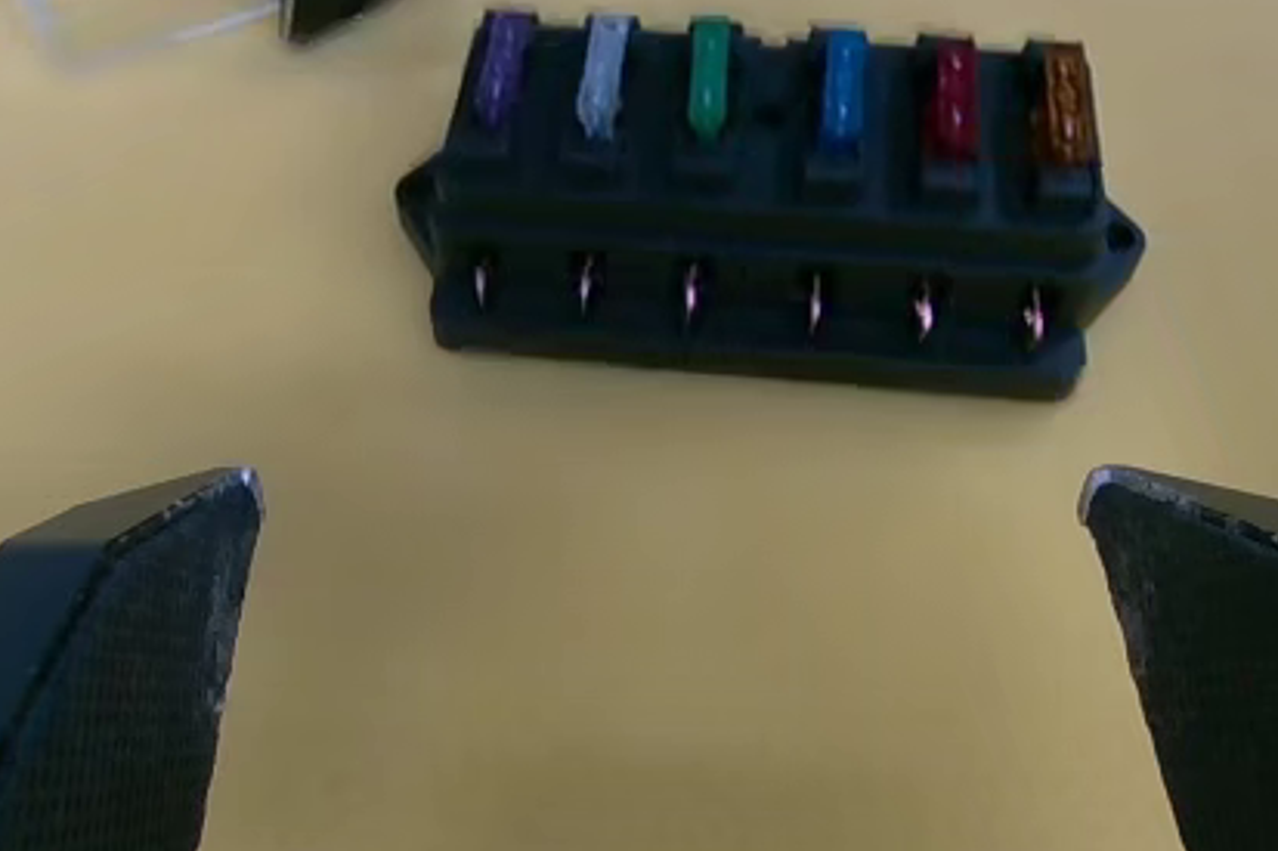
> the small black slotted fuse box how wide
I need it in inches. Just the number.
1.9
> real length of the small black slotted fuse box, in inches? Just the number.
4.3
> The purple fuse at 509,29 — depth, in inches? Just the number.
6.8
